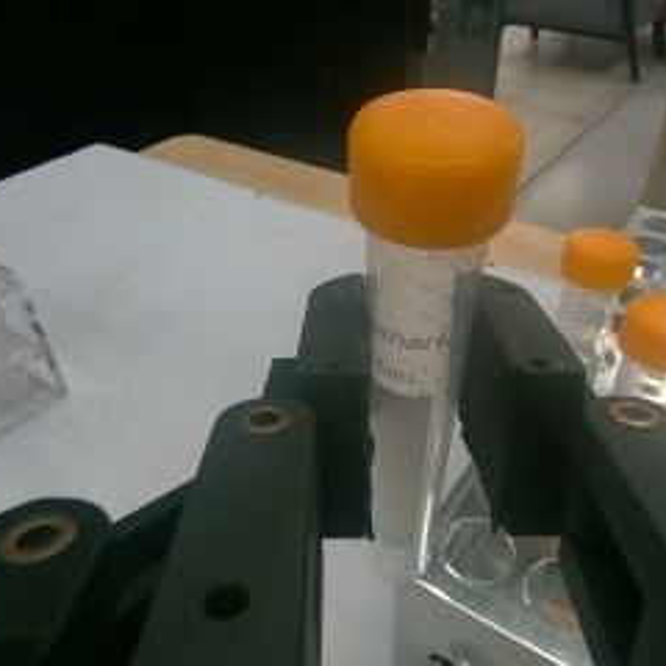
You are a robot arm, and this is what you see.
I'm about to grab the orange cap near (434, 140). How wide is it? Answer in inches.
0.7
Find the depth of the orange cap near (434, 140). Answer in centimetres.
6.4
